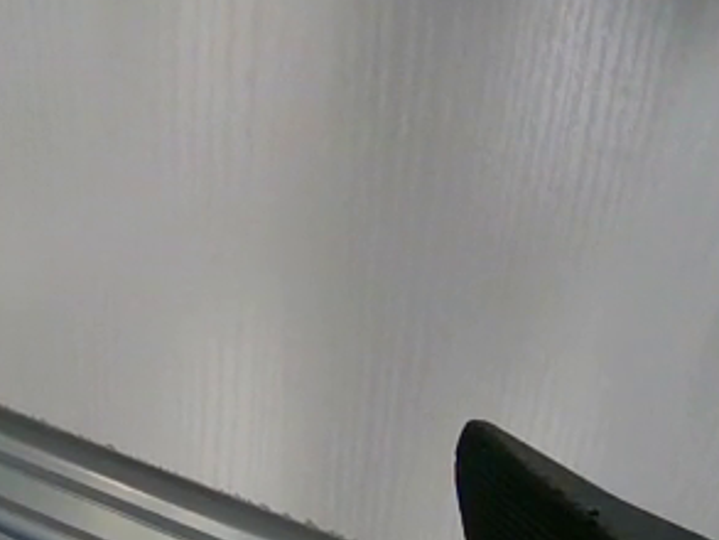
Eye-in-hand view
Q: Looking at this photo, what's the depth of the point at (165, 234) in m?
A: Looks like 0.296 m.
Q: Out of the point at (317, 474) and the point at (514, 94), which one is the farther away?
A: The point at (317, 474) is the farther one.
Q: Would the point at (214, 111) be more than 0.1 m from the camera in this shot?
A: yes
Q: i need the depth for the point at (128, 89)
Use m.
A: 0.273 m, roughly.
